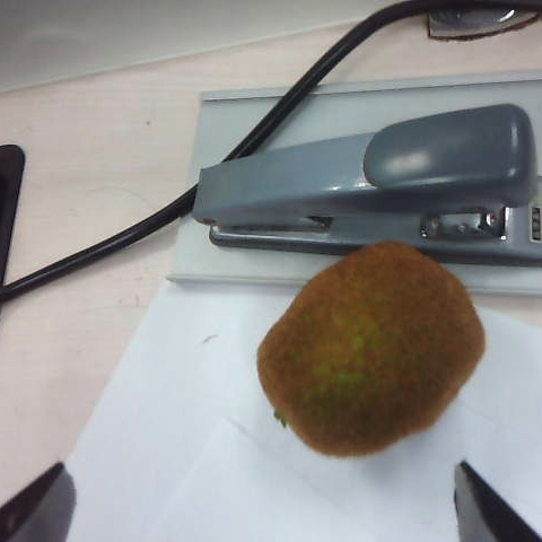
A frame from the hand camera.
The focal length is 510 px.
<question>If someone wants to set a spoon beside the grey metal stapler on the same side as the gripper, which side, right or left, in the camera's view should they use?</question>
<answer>Left.</answer>
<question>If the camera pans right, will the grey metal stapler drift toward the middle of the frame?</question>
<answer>Yes.</answer>
